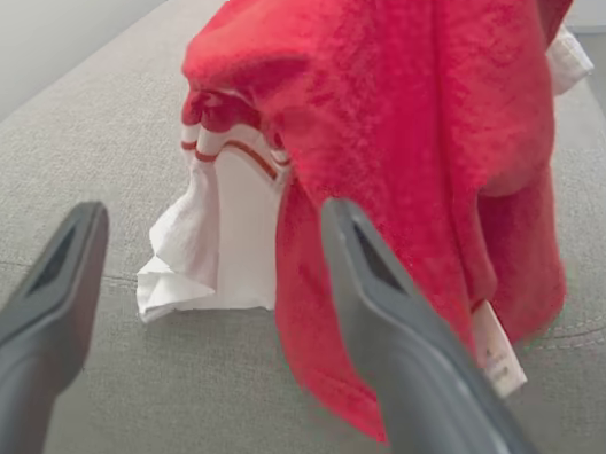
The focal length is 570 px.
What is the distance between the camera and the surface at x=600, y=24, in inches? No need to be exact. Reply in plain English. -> The distance from the camera to the surface at x=600, y=24 is 56 inches.
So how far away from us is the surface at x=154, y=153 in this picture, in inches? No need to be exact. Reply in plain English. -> The camera is separated from the surface at x=154, y=153 by 16 inches.
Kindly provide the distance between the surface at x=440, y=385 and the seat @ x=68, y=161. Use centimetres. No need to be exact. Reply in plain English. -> distance from the surface at x=440, y=385 to the seat @ x=68, y=161 is roughly 39 centimetres
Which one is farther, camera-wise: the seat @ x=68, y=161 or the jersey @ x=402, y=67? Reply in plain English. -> Seen from the camera, of the seat @ x=68, y=161 and the jersey @ x=402, y=67 the further one is the seat.
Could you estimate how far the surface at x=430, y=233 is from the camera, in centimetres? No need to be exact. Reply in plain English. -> From the viewpoint of this photo, the surface at x=430, y=233 is 19 centimetres away.
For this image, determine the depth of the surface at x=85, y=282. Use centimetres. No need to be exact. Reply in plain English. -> From where the picture was taken, the surface at x=85, y=282 is about 9 centimetres away.
